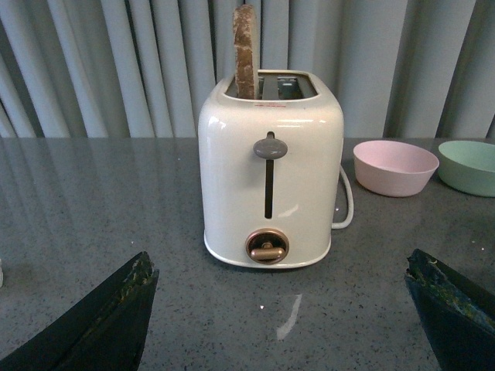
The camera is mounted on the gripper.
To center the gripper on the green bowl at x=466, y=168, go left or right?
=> right
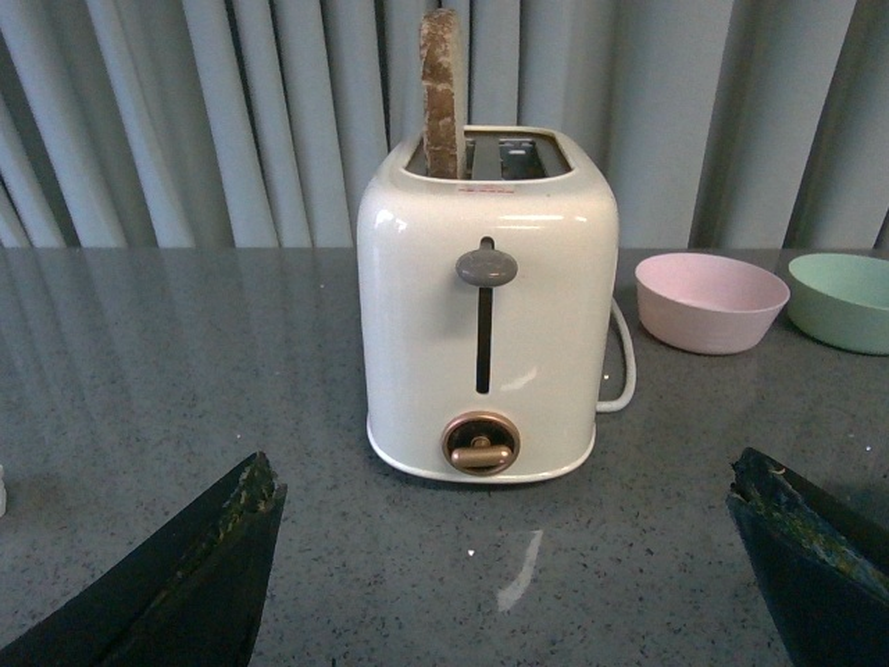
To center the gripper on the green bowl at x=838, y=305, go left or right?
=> right
